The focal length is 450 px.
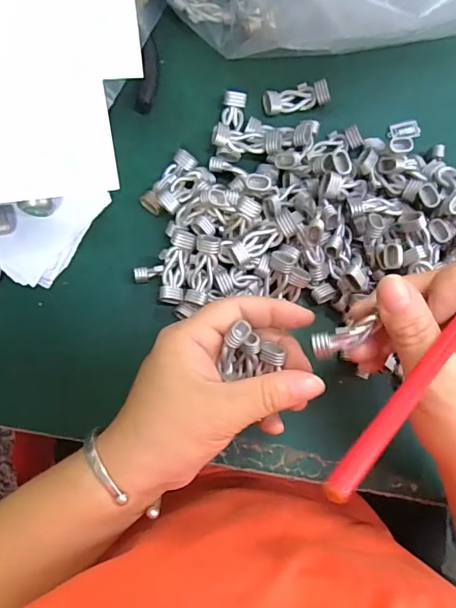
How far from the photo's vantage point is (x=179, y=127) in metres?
0.322

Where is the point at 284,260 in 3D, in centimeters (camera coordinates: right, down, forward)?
(3.5, -2.6, 28.4)

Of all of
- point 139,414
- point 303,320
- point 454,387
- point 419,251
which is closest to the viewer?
point 454,387

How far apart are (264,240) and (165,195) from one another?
0.222 feet

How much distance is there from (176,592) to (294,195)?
23.8cm

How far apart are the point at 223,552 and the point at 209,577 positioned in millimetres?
23

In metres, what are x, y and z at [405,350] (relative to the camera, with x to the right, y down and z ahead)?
(0.081, 0.022, 0.205)

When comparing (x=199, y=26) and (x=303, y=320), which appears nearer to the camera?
(x=303, y=320)

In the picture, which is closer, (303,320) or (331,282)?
(303,320)

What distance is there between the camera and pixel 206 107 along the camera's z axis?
1.062 ft

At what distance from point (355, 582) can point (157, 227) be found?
0.237 m

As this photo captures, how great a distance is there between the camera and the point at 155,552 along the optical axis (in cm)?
22.0

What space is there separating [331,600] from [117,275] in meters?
0.226

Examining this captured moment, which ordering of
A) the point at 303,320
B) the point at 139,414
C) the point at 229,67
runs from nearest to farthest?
1. the point at 139,414
2. the point at 303,320
3. the point at 229,67

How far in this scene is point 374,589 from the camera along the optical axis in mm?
207

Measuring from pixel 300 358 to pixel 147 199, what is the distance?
5.70 inches

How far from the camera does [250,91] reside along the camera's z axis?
0.324 meters

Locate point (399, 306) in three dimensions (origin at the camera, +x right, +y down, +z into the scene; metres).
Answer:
(0.078, 0.002, 0.205)

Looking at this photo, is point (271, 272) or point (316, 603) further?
point (271, 272)

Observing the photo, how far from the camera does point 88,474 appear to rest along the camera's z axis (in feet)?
0.698

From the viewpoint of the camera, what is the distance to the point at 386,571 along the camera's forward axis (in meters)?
0.225

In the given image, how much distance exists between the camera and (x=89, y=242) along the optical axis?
0.303 meters

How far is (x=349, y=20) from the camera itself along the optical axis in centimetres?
24.3
